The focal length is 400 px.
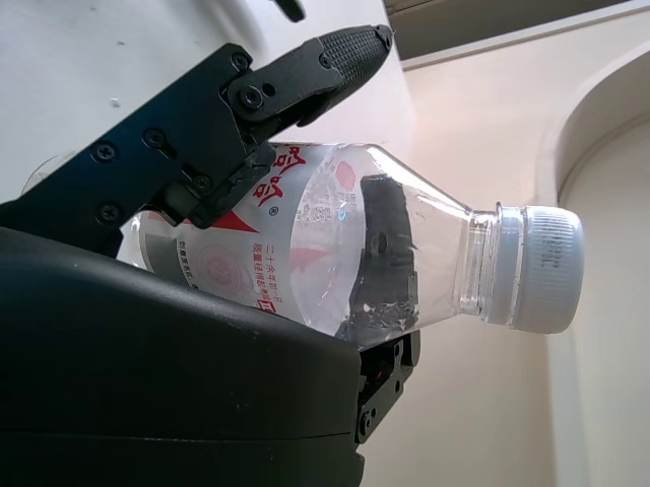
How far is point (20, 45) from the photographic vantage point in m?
0.214

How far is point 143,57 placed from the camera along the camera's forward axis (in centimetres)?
28.3

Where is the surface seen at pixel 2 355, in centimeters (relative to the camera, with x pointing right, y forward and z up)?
(-3.7, 4.5, -1.2)

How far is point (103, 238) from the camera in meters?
0.071

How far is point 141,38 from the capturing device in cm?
28.1

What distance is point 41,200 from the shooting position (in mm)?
66

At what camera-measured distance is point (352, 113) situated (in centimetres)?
64.2

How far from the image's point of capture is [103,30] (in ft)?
0.838

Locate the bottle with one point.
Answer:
(335, 255)

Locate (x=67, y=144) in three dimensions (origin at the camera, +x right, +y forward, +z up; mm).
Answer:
(-159, 236, 60)

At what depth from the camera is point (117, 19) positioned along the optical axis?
0.264 m
